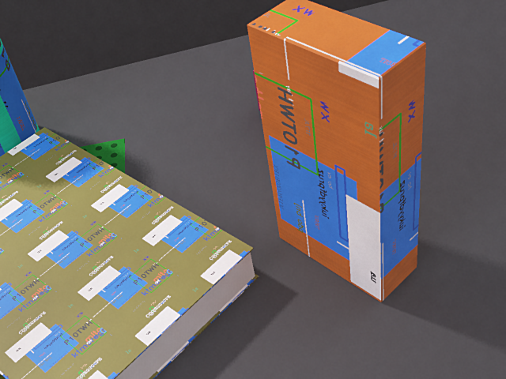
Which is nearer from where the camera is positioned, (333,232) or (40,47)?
(333,232)

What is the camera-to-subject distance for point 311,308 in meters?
0.447

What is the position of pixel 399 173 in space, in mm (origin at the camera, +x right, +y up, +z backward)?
(79, 9, -384)

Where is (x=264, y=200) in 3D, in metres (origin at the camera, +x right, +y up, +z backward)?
(0.008, -0.008, -0.523)

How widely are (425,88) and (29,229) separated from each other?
0.336 meters

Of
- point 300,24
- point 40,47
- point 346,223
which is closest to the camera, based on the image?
point 300,24

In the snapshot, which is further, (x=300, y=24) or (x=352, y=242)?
(x=352, y=242)

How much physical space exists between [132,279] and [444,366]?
194mm

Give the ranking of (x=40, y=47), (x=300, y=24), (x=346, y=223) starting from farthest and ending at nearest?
(x=40, y=47) > (x=346, y=223) > (x=300, y=24)

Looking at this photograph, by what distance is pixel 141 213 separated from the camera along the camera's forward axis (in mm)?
487

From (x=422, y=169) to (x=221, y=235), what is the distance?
165mm

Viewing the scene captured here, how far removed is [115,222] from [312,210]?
0.455 feet

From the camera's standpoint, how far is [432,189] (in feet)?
1.669

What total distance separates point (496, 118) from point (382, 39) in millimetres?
242

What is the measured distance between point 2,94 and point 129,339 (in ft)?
0.802

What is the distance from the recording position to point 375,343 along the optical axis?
42.2 cm

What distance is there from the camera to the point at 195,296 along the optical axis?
0.428 metres

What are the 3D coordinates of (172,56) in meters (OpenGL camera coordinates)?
(-0.077, 0.128, -0.683)

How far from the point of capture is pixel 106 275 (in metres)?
0.450

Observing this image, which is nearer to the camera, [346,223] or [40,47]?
[346,223]

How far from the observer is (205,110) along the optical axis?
24.14 inches

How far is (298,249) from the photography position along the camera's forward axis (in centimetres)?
48.2

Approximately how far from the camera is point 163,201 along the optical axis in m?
0.493
